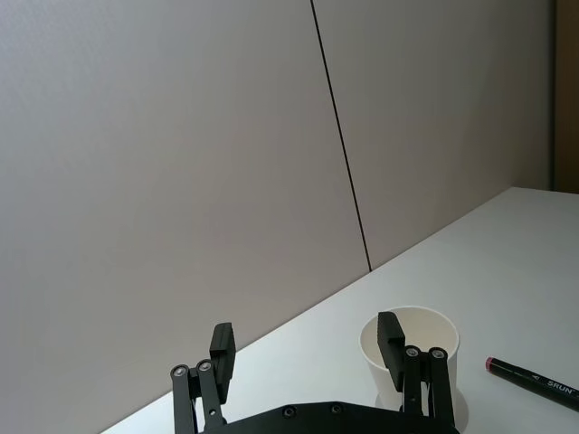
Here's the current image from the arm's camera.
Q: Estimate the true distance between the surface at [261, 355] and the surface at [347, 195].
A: 28cm
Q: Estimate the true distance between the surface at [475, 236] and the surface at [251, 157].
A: 44cm
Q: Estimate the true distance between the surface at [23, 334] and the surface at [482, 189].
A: 80cm
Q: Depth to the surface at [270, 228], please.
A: 52cm
